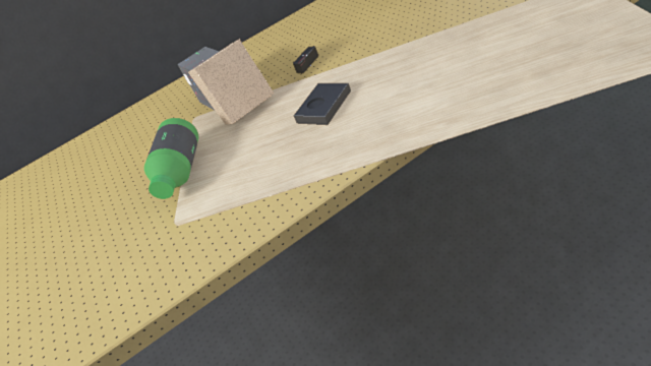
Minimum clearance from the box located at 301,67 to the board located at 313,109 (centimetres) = 7.3
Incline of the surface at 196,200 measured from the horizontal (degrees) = 0
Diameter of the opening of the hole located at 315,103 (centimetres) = 2.5
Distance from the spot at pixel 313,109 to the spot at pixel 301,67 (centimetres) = 13.6
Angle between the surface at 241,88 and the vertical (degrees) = 21
